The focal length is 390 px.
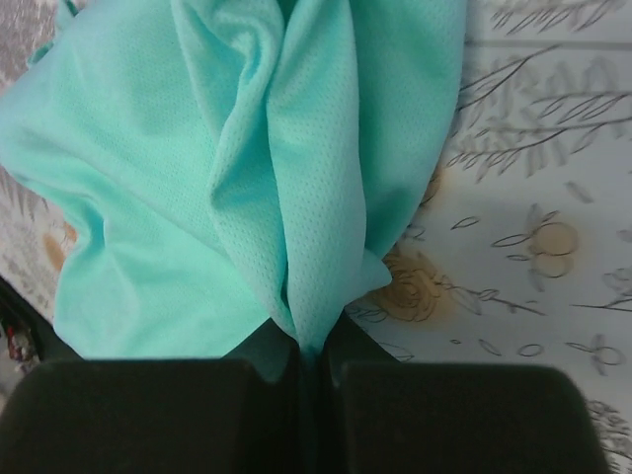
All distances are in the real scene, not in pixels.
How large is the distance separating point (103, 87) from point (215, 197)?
76mm

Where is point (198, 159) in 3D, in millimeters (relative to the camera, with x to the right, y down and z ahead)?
(-42, -29, 138)

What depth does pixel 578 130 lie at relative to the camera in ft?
0.310

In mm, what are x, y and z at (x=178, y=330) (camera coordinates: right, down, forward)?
(-63, 41, 177)

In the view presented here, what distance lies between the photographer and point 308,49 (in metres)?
0.104

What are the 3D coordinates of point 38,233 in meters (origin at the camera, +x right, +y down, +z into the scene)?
(-0.253, -0.007, 0.348)

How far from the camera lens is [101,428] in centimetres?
3.0

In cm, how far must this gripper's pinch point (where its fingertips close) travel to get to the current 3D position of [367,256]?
3.6

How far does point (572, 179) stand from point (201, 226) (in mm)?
118

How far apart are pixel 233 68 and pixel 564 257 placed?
11.1 cm

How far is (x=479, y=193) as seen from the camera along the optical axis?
11.3 centimetres

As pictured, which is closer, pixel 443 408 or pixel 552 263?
pixel 443 408

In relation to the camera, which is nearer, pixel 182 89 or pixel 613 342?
pixel 613 342

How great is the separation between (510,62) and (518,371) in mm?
92

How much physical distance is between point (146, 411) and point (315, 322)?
7.1 centimetres

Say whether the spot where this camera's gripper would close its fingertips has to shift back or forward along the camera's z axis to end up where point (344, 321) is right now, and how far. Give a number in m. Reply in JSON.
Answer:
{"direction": "back", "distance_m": 0.047}

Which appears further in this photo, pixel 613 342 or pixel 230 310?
pixel 230 310

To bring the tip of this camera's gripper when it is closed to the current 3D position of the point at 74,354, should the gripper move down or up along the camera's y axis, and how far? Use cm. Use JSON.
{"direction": "down", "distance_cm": 10.3}

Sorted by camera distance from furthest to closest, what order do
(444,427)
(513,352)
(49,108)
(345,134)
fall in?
(49,108)
(513,352)
(345,134)
(444,427)

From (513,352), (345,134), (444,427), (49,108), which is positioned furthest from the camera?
(49,108)

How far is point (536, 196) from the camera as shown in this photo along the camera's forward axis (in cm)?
10.5

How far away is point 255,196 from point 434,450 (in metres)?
0.088

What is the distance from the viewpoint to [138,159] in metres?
0.147

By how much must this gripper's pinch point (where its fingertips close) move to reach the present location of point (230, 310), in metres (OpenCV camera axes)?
(-0.034, 0.010, 0.013)

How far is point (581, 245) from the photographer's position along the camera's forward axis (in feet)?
0.336

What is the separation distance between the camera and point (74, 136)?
156 millimetres

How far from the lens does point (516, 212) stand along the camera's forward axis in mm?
109
